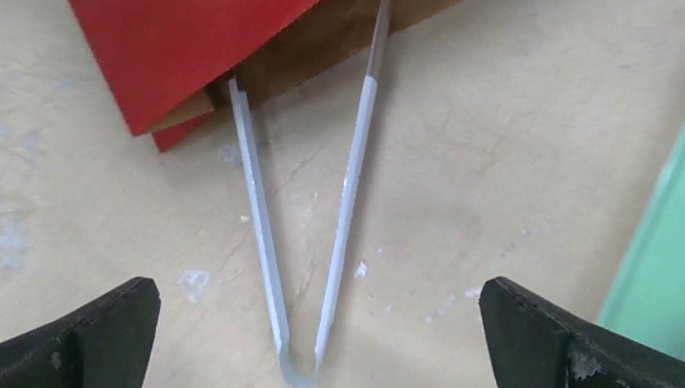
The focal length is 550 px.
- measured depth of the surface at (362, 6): 278mm.
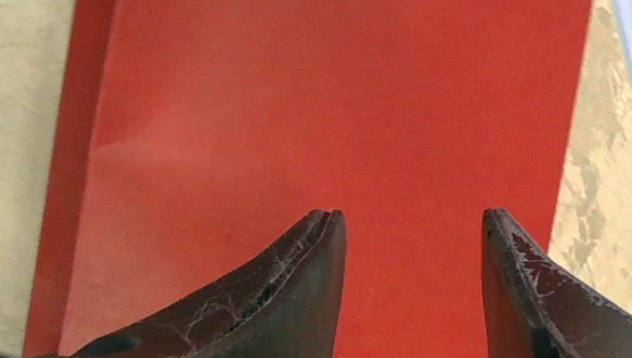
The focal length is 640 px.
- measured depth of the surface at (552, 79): 322mm.
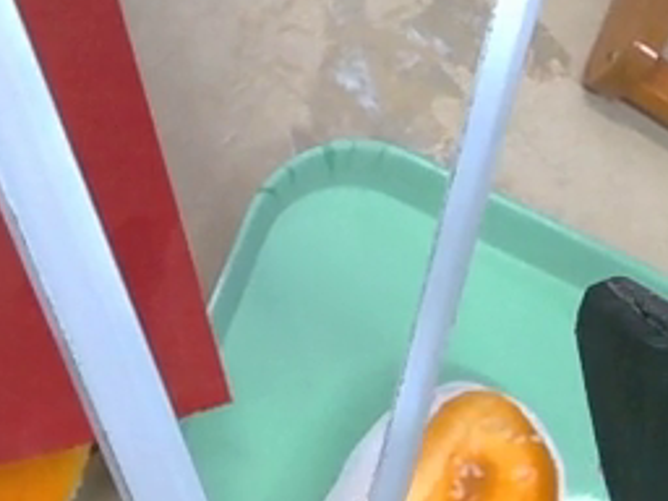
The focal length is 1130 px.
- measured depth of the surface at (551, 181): 417mm.
